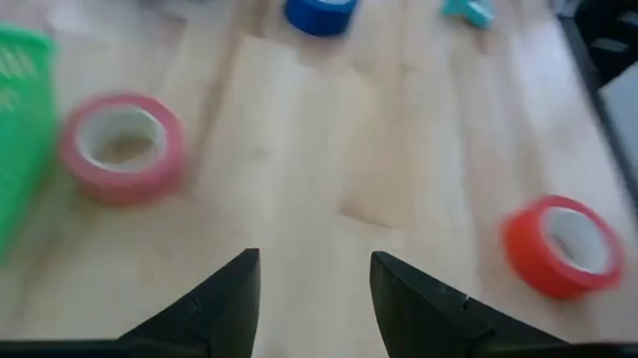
Tell me the distance from the viewpoint to the pink tape roll at x=116, y=116. (Unit: m) -> 0.203 meters
Jaw opening for the red tape roll at x=564, y=250 (m)? -> 0.064 meters
Estimate the camera's range to the red tape roll at x=564, y=250. (Unit: m) -> 0.228 meters
